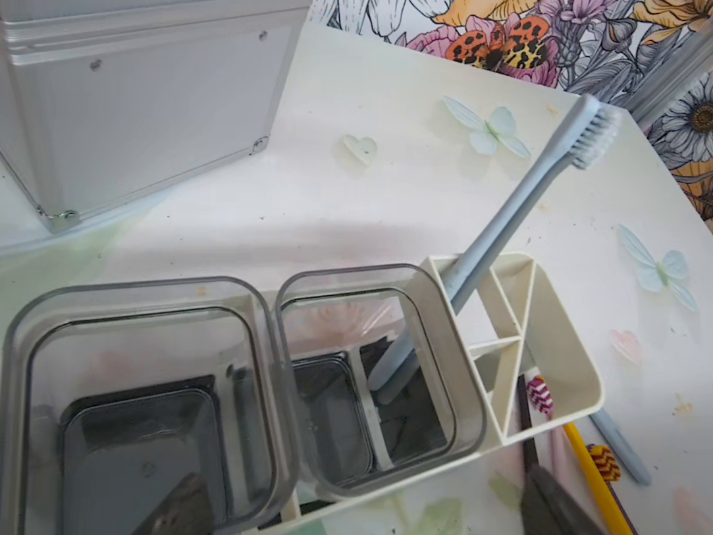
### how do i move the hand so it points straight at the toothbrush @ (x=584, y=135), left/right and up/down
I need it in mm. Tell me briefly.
Needs 81 mm right and 48 mm up to point at the toothbrush @ (x=584, y=135).

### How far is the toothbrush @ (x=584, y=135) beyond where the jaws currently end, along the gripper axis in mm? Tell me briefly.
About 107 mm.

